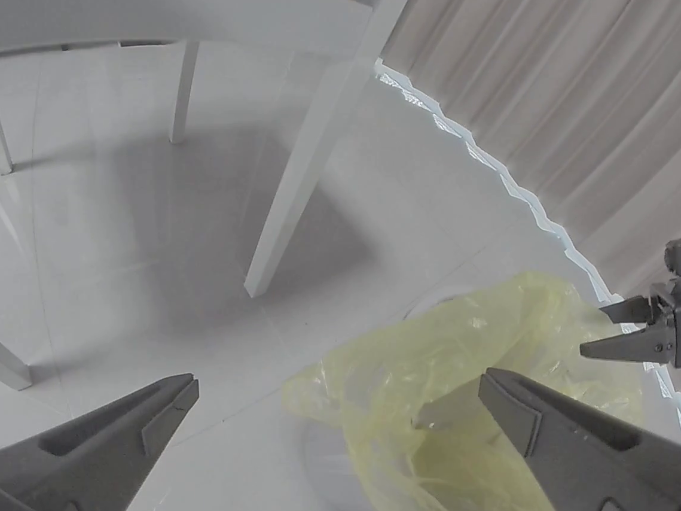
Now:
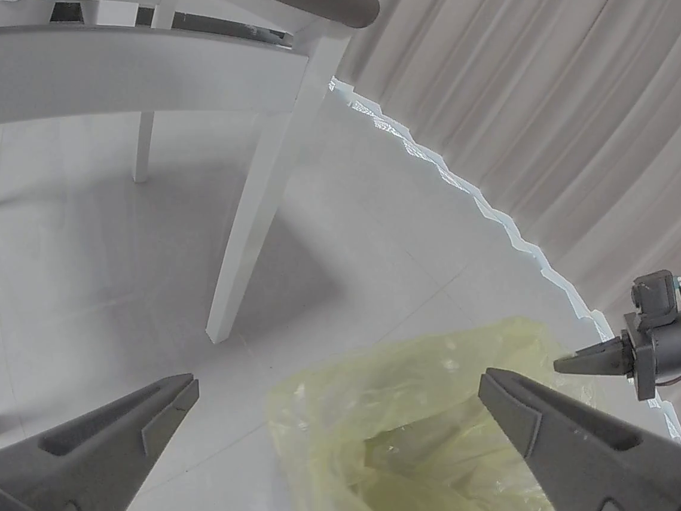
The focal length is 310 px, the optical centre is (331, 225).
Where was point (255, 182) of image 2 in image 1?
[310, 130]
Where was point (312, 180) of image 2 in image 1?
[344, 148]
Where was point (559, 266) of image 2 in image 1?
[583, 248]
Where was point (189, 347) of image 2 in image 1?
[225, 304]
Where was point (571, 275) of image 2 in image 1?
[594, 257]
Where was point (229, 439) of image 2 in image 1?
[264, 392]
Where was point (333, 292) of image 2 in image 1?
[366, 257]
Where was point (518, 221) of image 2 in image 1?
[543, 200]
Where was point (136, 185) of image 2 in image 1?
[172, 147]
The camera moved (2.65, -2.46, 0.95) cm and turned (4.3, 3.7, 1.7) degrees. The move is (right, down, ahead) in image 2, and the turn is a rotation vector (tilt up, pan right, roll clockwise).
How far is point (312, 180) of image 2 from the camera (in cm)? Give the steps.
In image 1: (344, 148)
Lens distortion: small
With the camera's turn undone = (344, 148) rotated by (-4.3, -3.7, -1.7) degrees = (322, 172)
Parallax in x = 322 - 312 = 10 px
Pixels from centre = 322 - 331 = -9 px
Depth = (focal length · move right - pixels from centre · move ahead) / parallax = (310 · 2.65 - (-9) · 0.95) / 10 = (821.5 - (-8.55)) / 10 = 830.05 / 10 = 83.0 cm
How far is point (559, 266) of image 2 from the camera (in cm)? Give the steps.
In image 1: (583, 248)
Lens distortion: too large to triangulate
Depth ≈ 107.4 cm
